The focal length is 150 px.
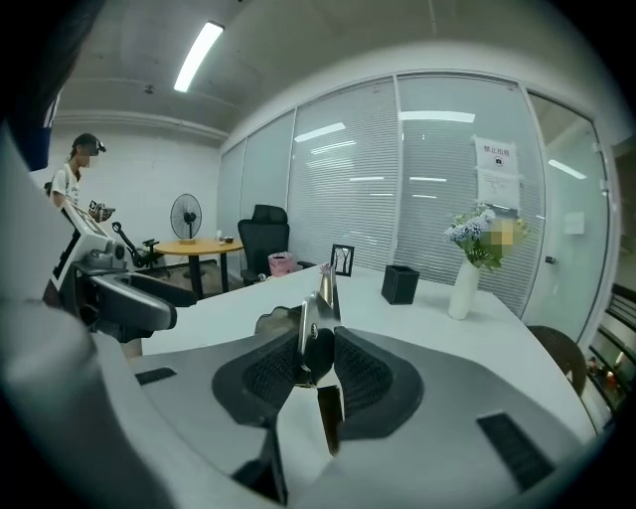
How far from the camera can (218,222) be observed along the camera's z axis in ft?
8.94

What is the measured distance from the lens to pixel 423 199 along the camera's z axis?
0.84 m

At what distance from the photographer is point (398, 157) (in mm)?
877

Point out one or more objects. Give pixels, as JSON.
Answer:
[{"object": "clip", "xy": [316, 317]}, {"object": "person", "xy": [75, 180]}]

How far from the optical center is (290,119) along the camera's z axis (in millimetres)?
1387

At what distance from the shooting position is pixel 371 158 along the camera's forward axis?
3.266 feet

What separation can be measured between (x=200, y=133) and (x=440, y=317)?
13.164ft

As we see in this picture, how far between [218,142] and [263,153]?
6.565 feet

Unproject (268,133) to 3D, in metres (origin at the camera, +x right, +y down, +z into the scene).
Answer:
(-0.655, -1.597, 1.619)

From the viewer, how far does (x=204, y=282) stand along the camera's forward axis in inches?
80.12

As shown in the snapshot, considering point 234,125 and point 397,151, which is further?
point 234,125

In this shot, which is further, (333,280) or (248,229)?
(248,229)

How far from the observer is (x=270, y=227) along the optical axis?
4.387ft

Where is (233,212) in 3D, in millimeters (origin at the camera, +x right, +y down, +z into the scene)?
(-1433, -712, 2281)

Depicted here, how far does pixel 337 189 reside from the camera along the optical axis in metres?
1.19

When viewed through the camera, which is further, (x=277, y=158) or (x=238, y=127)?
(x=238, y=127)

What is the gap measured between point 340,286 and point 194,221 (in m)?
2.85

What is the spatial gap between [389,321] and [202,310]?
20.16 inches
